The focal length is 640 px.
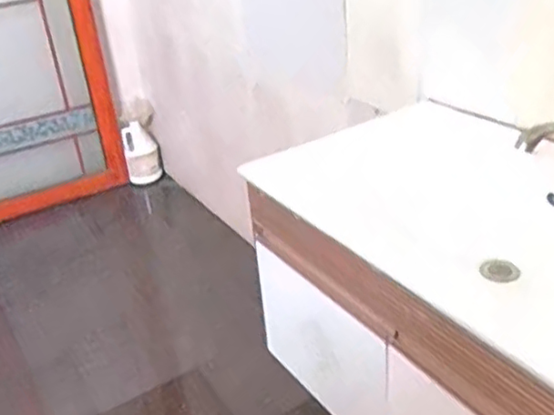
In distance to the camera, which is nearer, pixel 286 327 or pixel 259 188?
pixel 259 188

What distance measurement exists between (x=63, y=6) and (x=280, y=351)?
150.4 cm

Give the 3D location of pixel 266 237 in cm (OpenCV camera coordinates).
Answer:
(-1.9, 5.5, 118.3)

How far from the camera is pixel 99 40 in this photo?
7.544ft

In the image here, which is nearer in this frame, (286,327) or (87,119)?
(286,327)

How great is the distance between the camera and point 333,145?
1.156m

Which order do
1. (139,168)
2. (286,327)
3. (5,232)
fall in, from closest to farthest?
1. (286,327)
2. (5,232)
3. (139,168)

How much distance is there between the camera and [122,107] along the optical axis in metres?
2.392

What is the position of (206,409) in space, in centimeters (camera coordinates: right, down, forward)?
(-15.0, 42.9, 136.5)

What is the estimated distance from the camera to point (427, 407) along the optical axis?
36.82 inches

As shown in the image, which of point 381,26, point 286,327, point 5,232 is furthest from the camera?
point 5,232

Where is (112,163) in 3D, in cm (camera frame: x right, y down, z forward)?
(-60.9, -16.4, 237.6)

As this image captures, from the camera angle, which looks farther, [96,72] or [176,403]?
[96,72]

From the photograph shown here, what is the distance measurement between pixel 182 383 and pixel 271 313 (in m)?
0.308

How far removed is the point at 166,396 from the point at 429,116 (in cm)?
79.6

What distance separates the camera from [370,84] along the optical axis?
4.647 ft

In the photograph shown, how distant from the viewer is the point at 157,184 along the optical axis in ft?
8.466

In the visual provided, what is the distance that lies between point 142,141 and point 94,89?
26.6cm

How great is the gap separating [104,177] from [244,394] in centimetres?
131.3

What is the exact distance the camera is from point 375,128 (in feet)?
3.832

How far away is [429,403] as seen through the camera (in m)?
0.932

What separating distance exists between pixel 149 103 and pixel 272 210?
1388 mm

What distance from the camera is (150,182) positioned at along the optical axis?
2.550 meters
